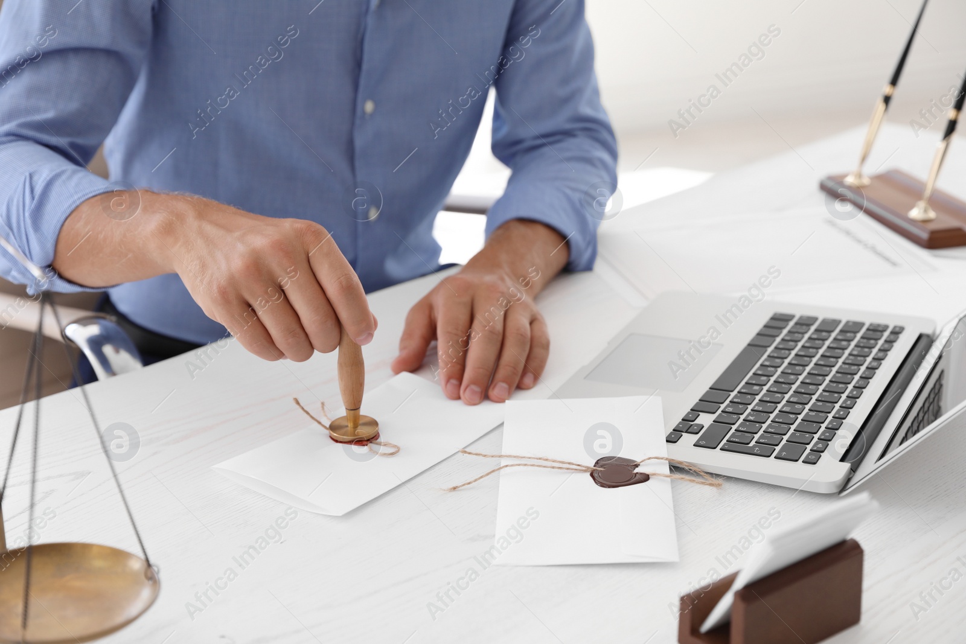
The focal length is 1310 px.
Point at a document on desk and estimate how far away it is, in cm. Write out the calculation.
Position in the image: (759, 253)
Edge pixels: (600, 253), (922, 250)
Size in the image = √((922 − 600)² + (253 − 250)²) = 322 px
True size ≈ 30.9 cm
Depth = focal length × true size / size in the image = 1310 × 30.9 / 322 = 125.7 cm
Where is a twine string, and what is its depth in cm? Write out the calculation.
Position in the image: (587, 469)
Edge pixels: (444, 489), (719, 481)
Size in the image = √((719 − 444)² + (489 − 481)²) = 275 px
True size ≈ 17.8 cm
Depth = focal length × true size / size in the image = 1310 × 17.8 / 275 = 84.8 cm
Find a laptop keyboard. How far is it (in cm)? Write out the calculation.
Position in the image: (790, 388)
Edge pixels: (671, 442), (901, 326)
Size in the image = √((901 − 671)² + (442 − 326)²) = 258 px
True size ≈ 18.2 cm
Depth = focal length × true size / size in the image = 1310 × 18.2 / 258 = 92.4 cm
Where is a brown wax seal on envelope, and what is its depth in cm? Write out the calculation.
Position in the image: (617, 472)
Edge pixels: (590, 472), (649, 475)
Size in the image = √((649 − 590)² + (475 − 472)²) = 59 px
True size ≈ 3.8 cm
Depth = focal length × true size / size in the image = 1310 × 3.8 / 59 = 84.4 cm
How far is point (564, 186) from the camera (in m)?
1.248
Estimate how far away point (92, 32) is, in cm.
104.6
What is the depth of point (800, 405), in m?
0.898
